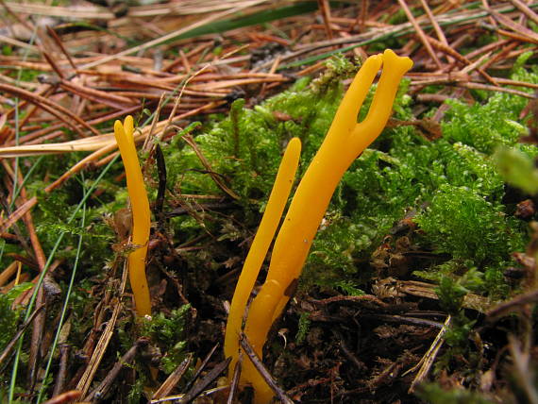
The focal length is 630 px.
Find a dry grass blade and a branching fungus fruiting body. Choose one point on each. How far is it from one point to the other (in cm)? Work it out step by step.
Dry grass blade: at (173, 378), depth ≈ 11.3 cm
Branching fungus fruiting body: at (137, 215), depth ≈ 11.0 cm
Gap across the image ≈ 3.0 cm
Depth gap = 11.3 − 11.0 = 0.3 cm
Total distance = √(gap across the image² + depth gap²) = √(3.0² + 0.3²) = 3.0 cm
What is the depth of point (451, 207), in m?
0.120
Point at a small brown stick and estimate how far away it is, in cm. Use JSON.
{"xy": [103, 340], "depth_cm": 12.0}
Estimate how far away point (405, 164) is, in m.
0.136
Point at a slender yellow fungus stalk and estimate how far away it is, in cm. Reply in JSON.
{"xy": [260, 247], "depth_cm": 10.4}
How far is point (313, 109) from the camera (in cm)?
14.4
